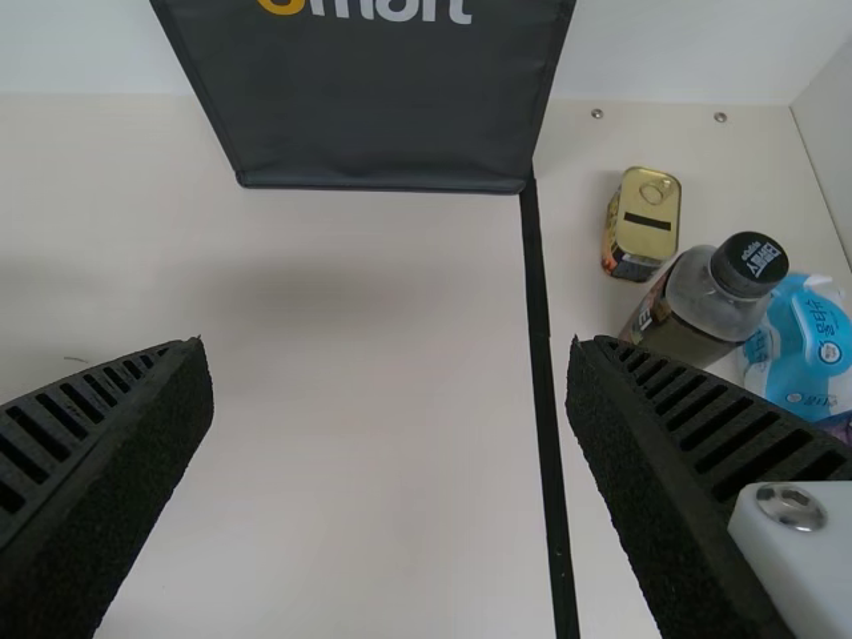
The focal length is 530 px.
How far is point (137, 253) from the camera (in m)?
0.51
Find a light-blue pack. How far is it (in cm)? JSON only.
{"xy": [796, 358], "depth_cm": 41.3}
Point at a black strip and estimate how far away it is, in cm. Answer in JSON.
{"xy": [534, 256], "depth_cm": 51.3}
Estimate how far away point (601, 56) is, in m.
0.56
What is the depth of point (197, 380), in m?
0.11
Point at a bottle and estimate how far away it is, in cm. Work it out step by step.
Location: (702, 309)
Edges: (670, 269), (755, 331)
Apparent span = sqrt((755 - 670)^2 + (331 - 269)^2) = 105 px
Actual span: about 6.7 cm
Distance = focal length * actual span / apparent span = 530 * 6.7 / 105 = 33.8 cm
